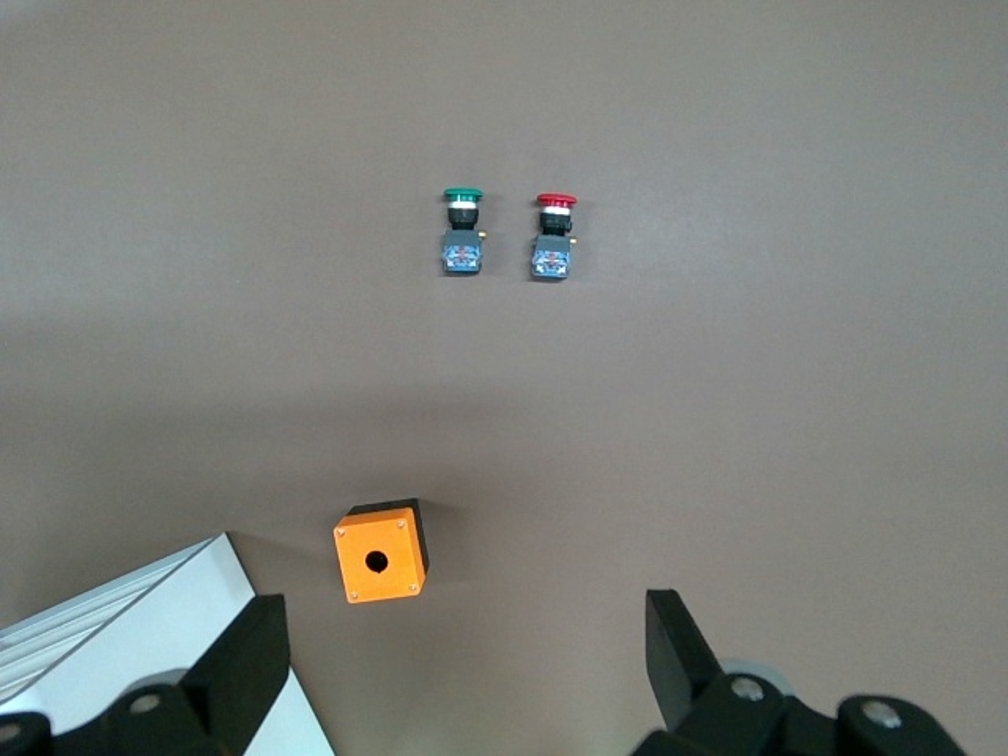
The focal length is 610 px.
### Before I do anything, I need to know how wide the orange box is. Measure in m. Digits only.
0.084

